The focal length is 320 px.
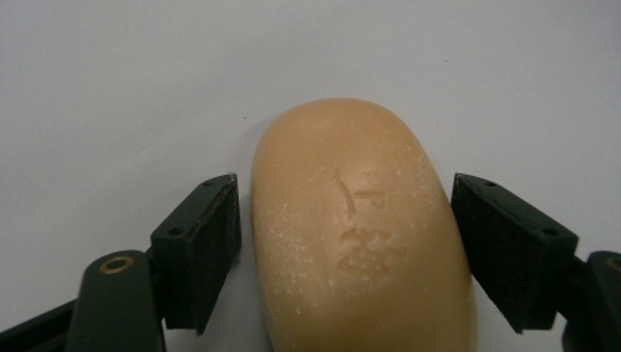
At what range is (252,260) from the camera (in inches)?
3.64

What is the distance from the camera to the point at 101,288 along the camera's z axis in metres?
0.056

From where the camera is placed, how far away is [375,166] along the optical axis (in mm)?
89

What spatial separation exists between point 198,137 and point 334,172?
5.9cm

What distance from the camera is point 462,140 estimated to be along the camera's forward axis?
12.4 cm

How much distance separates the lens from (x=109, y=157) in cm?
11.4

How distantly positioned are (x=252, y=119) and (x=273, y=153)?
0.033 meters

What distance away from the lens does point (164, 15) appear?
0.143 meters

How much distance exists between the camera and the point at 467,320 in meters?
0.068

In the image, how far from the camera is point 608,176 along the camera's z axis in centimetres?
12.0

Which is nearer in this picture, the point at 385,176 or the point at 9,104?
the point at 385,176

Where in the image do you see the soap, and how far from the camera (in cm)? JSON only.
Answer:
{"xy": [359, 235], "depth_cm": 7.9}

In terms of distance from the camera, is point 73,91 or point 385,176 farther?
point 73,91

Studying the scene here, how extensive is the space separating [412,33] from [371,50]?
23mm

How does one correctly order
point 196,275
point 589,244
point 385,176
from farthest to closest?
point 589,244 > point 385,176 > point 196,275

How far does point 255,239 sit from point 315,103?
0.167 ft

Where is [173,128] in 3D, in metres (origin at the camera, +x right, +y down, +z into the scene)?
(-0.052, -0.018, 0.120)

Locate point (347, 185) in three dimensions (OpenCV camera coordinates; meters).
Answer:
(0.010, 0.002, 0.086)
